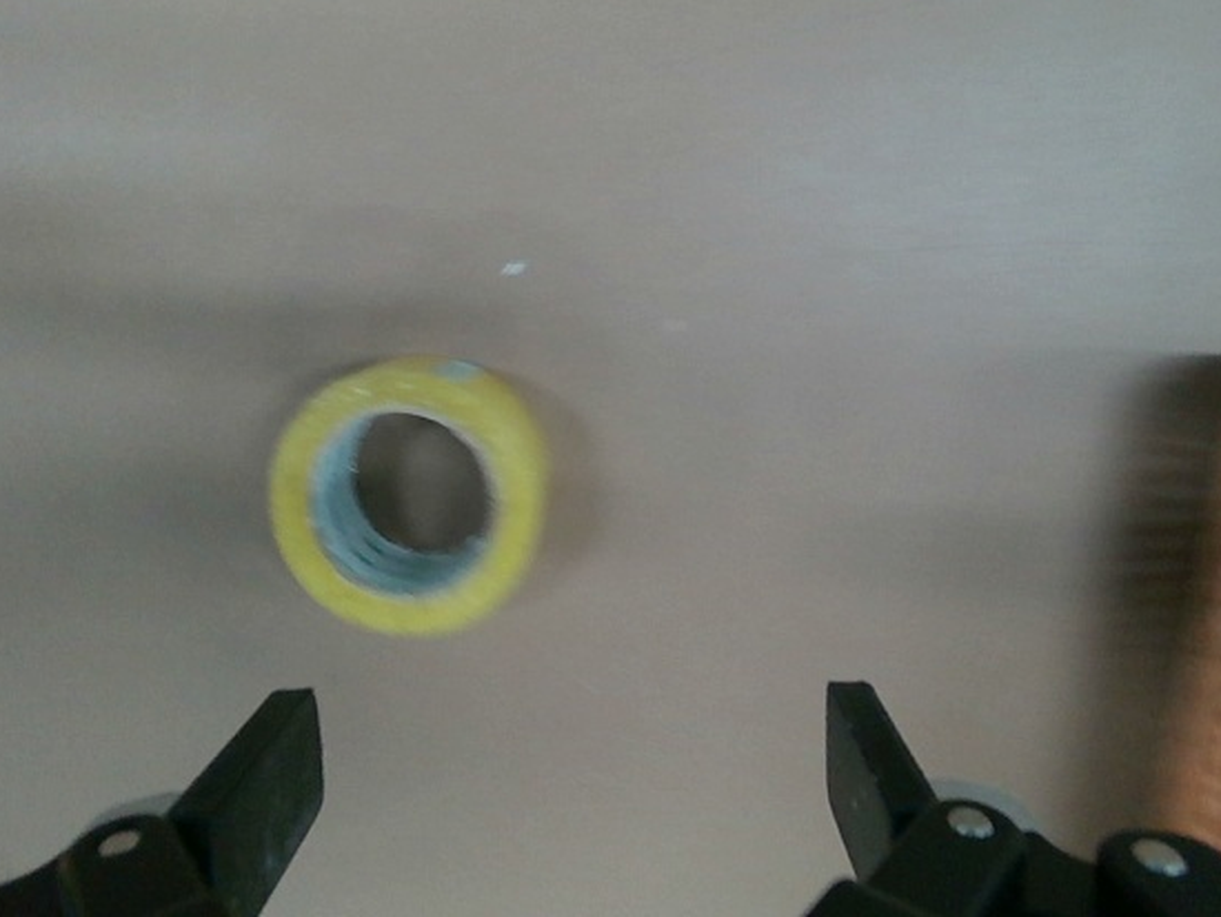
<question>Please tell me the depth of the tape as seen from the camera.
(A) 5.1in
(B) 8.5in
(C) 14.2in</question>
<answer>(C)</answer>
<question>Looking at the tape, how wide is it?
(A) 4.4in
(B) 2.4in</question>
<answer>(A)</answer>
